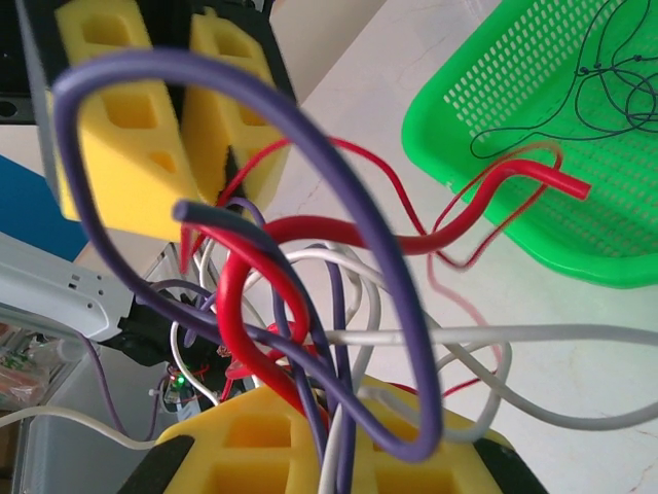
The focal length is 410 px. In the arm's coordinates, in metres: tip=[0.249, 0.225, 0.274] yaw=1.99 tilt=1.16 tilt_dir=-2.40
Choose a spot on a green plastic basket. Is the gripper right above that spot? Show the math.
Green plastic basket: pixel (508, 77)
Going straight down, the gripper lands at: (563, 474)
Gap right in the picture ~ 0.057 m (measured parallel to the ground, though from here the point appears left of the landing spot)
Gap up in the picture ~ 0.328 m
Picture right, in the arm's axes = (cos(yaw), sin(yaw)) = (cos(1.99), sin(1.99)) = (-0.407, 0.913)
Picture up, in the arm's axes = (-sin(yaw), cos(yaw)) = (-0.913, -0.407)
Move = gap right * picture right + gap up * picture up = 0.057 * (-0.407, 0.913) + 0.328 * (-0.913, -0.407) = (-0.323, -0.081) m
Target = tip + move = (0.249, 0.225) + (-0.323, -0.081) = (-0.074, 0.144) m
Length of the move = sqrt((-0.323)**2 + (-0.081)**2) = 0.333 m
Lined up (within 0.02 m)? 0.333 >= 0.02, so no
